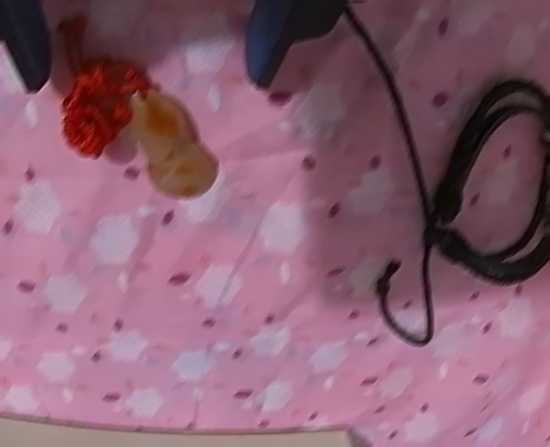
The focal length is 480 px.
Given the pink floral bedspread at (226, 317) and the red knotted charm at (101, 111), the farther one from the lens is the pink floral bedspread.
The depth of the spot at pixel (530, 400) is 21.4 cm.
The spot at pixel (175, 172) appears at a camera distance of 13.2 cm.
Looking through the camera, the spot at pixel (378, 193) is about 15.0 cm away.
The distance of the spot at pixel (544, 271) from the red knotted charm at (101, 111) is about 17.5 cm.
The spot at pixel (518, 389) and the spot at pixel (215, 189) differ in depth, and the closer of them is the spot at pixel (215, 189).
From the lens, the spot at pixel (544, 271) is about 17.5 cm away.
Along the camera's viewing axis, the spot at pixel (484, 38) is 13.2 cm out.
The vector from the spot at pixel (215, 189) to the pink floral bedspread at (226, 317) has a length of 4.8 cm.
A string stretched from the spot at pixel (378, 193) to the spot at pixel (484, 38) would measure 6.1 cm.
